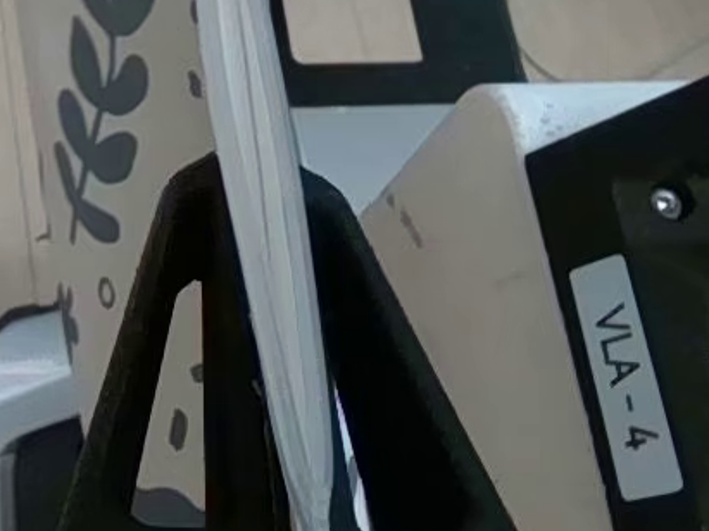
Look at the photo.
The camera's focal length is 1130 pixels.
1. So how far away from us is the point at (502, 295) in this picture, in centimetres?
The depth is 22.0 centimetres.
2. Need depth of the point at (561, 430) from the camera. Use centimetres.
The depth is 20.2 centimetres.
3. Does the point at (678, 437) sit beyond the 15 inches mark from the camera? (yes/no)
no
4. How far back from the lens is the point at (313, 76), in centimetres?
Around 48.2 centimetres.
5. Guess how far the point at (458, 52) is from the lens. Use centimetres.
Looks like 51.3 centimetres.
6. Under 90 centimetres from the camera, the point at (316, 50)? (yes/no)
yes
